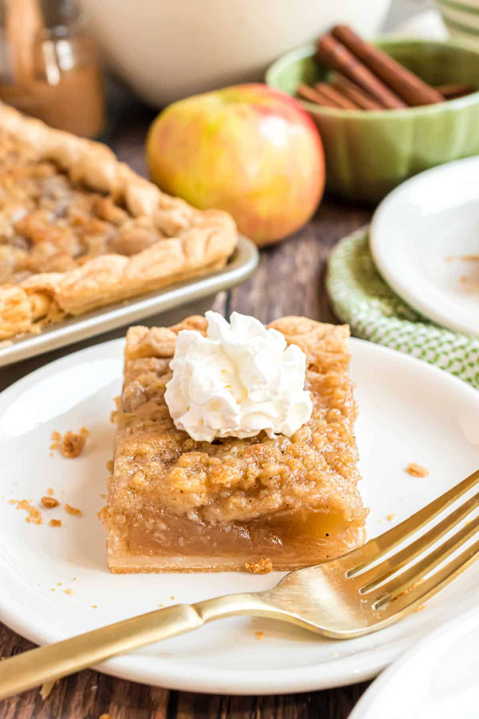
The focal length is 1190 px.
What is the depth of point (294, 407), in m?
0.37
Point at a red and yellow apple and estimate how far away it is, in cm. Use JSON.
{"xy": [241, 157], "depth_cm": 49.5}
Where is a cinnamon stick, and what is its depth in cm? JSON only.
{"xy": [388, 70], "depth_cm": 56.0}
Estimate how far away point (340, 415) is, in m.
0.38
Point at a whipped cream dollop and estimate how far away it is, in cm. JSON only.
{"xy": [237, 381], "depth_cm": 36.3}
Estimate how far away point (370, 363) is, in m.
0.41
